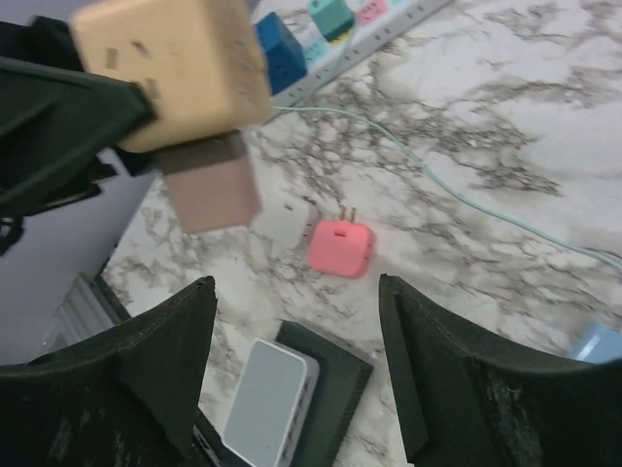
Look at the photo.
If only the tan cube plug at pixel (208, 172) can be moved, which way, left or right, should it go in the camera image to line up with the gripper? right
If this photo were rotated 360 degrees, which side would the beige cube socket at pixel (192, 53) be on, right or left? left
